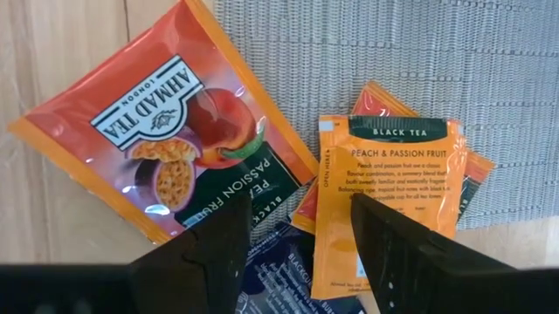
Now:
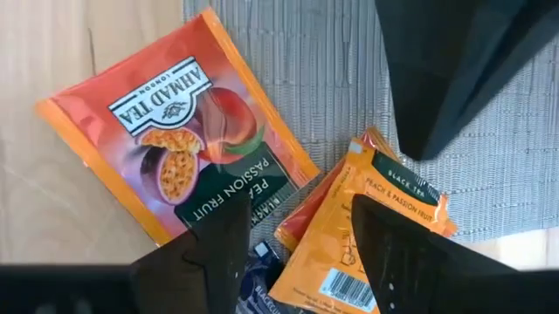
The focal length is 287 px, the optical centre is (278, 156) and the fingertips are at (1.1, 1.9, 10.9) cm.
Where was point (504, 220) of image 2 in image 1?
[555, 199]
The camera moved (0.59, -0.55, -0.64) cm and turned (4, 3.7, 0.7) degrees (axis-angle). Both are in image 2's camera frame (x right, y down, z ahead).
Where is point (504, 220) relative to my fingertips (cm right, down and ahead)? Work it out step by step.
In image 1: (555, 199)
Lens distortion: small
With the camera's turn undone = (555, 199) rotated by (-4, -3.7, -0.7) degrees = (525, 214)
Shift in x = 525 − 504 = 21 px
Pixels from centre = 525 − 278 = 247 px
Depth = (focal length × move right − pixels from centre × move ahead) / shift = (287 × 0.59 − 247 × (-0.64)) / 21 = (169.33 − (-158.08)) / 21 = 327.41 / 21 = 15.6 cm
Right of the camera = (x − centre x) × depth / focal length = (504 − 278) × 15.6 / 287 = 12.3 cm
Down from the camera = (y − centre y) × depth / focal length = (220 − 156) × 15.6 / 287 = 3.5 cm
From the fingertips = (right, down, depth) − fingertips = (12.3, 3.5, 15.6) − (1.1, 1.9, 10.9) = (11.2, 1.6, 4.7) cm
Is that point where the fingertips would close? no
